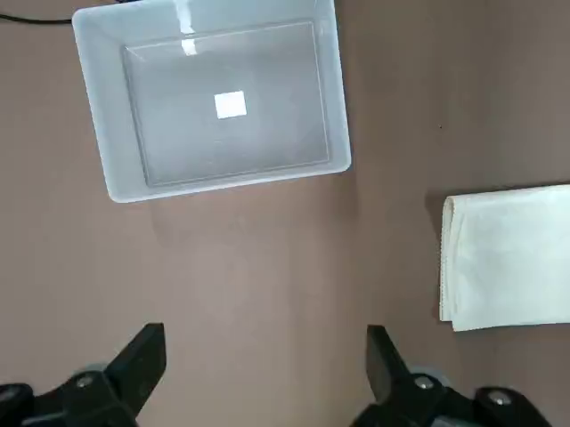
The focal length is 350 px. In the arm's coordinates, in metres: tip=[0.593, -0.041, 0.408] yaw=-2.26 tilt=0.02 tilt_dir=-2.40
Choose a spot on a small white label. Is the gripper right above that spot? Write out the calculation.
Small white label: pixel (230, 104)
Where the gripper would land: (280, 217)
Gap right in the image: about -0.076 m
Gap up in the image: about 0.177 m
Image right, in the arm's axes = (cos(yaw), sin(yaw)) = (cos(-2.26), sin(-2.26)) = (-0.636, -0.772)
Image up, in the arm's axes = (-sin(yaw), cos(yaw)) = (0.772, -0.636)
Move = gap right * image right + gap up * image up = -0.076 * (-0.636, -0.772) + 0.177 * (0.772, -0.636) = (0.185, -0.054) m
New position = tip + move = (0.593, -0.041) + (0.185, -0.054) = (0.778, -0.095) m
Distance to move = sqrt(0.185^2 + (-0.054)^2) = 0.193 m
Lined up (within 0.02 m)? 0.193 >= 0.02, so no
